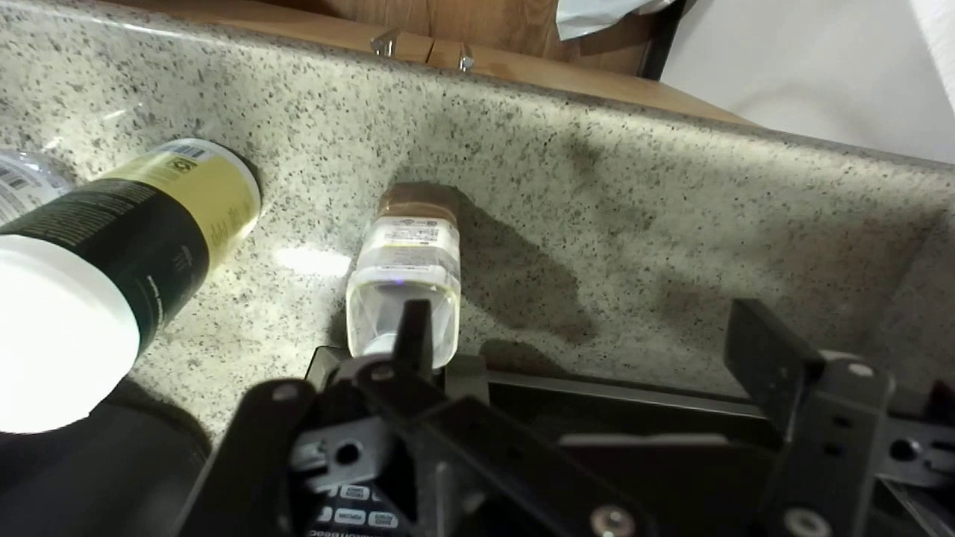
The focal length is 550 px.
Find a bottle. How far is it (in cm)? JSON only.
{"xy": [409, 258], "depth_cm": 29.3}
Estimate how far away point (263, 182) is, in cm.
41.5
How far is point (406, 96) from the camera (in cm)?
39.2
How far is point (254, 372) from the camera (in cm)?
49.4
